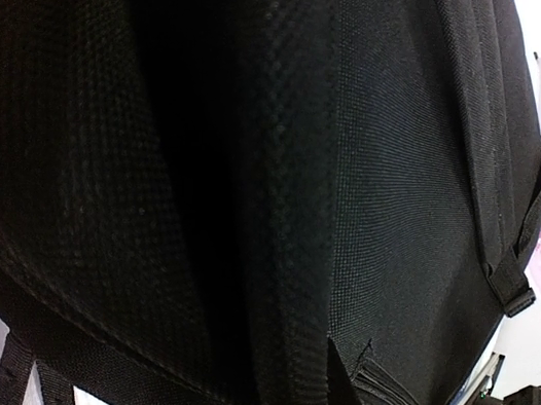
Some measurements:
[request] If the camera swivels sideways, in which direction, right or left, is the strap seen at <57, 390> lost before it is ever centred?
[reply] right
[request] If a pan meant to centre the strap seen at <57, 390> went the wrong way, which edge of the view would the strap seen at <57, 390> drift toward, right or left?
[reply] left
